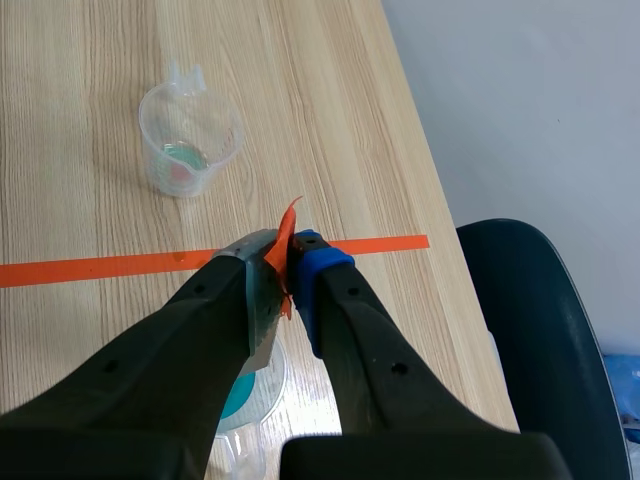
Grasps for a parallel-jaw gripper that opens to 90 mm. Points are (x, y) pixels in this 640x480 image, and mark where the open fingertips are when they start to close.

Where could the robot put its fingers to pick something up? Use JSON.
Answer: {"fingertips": [[210, 139], [242, 190]]}

